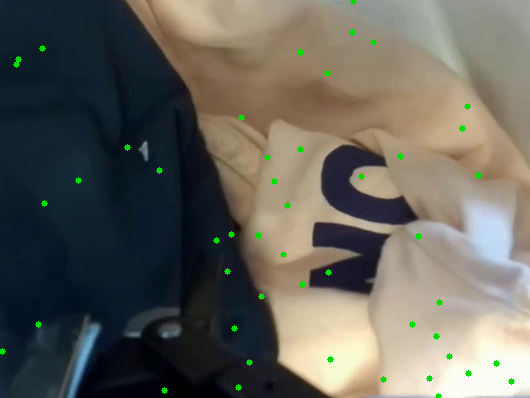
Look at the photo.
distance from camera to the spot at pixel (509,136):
222 mm.
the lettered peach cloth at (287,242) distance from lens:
200 mm.
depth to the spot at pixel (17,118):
181 mm.
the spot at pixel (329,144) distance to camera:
206 mm.
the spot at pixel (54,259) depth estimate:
181 mm.
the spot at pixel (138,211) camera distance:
190 mm.
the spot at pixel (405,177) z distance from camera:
199 mm.
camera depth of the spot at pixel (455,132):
218 mm.
